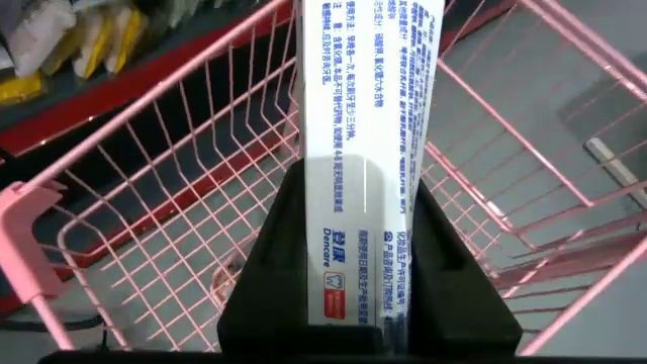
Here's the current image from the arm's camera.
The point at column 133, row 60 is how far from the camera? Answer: 21.2 in
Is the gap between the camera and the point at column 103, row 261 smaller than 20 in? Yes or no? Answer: no
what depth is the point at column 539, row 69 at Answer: 49.4 in
